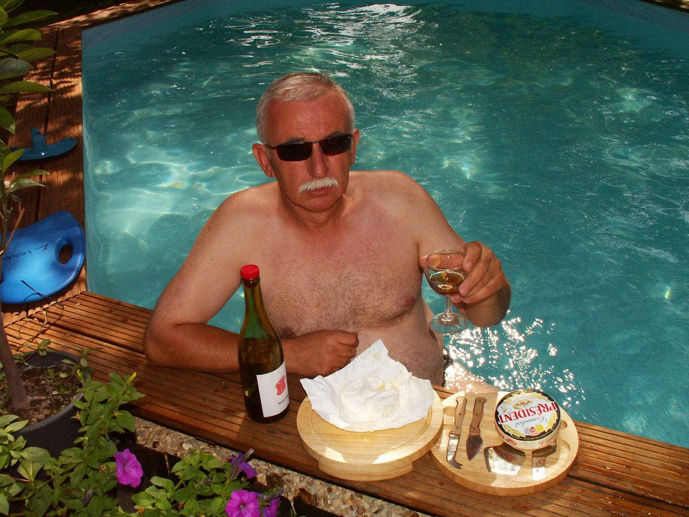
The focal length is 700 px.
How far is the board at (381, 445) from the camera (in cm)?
120.6
